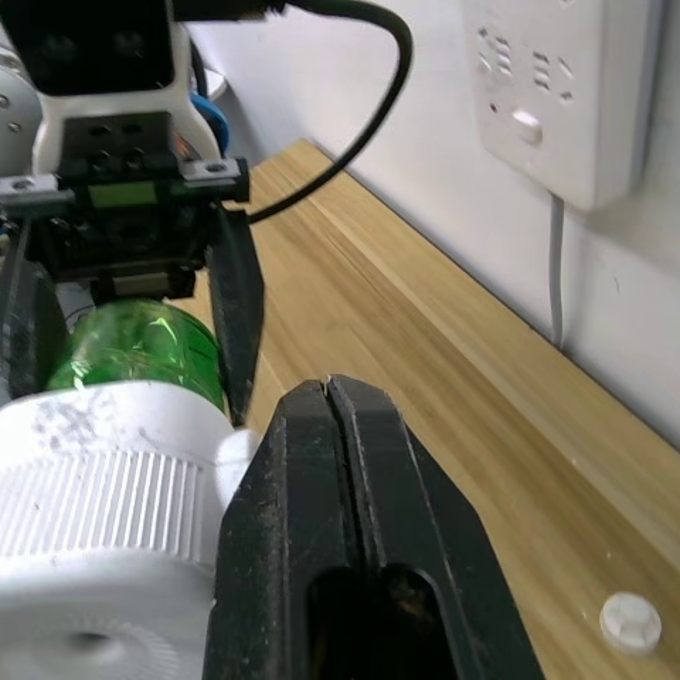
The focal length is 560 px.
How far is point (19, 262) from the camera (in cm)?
15.8
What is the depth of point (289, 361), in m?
0.50
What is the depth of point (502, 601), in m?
0.06
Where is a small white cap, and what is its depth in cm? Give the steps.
Position in the image: (629, 622)
Endpoints: (623, 651), (637, 593)
Size in pixels = √((637 - 623)² + (651 - 593)²) = 60 px
Physical size ≈ 3.1 cm
Distance = focal length · physical size / size in pixels = 560 · 3.1 / 60 = 28.9 cm
